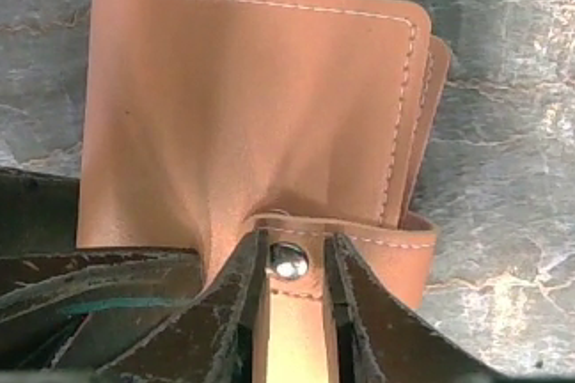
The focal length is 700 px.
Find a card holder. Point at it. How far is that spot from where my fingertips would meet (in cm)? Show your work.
Where the fingertips would meet: pixel (295, 251), depth ≈ 14.9 cm
Card holder: pixel (251, 105), depth ≈ 14.1 cm
Ahead = object depth - fingertip depth = 14.1 - 14.9 = -0.8 cm
Right of the fingertips ≈ -0.9 cm
Down from the fingertips ≈ -3.0 cm
Distance = sqrt(ahead^2 + right^2 + down^2) = sqrt((-0.8)^2 + (-0.9)^2 + (-3.0)^2) = 3.2 cm
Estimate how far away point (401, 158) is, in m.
0.140
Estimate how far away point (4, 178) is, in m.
0.144
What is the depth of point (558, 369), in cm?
17.1
